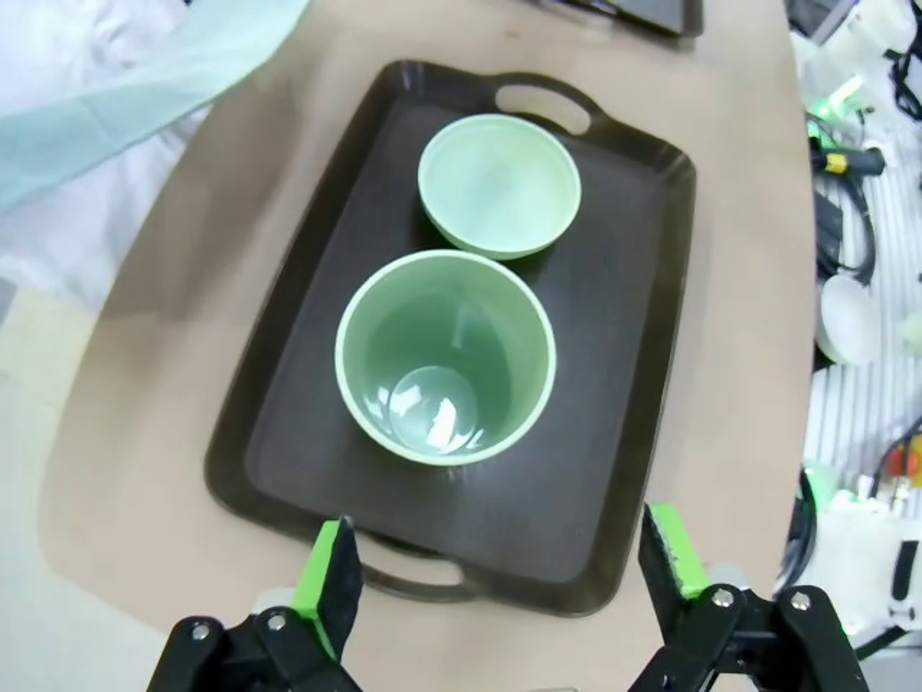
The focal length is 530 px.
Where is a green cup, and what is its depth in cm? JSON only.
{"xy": [445, 358], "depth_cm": 34.3}
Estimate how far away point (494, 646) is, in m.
0.322
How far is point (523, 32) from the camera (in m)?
0.466
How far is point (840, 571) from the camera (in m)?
0.409
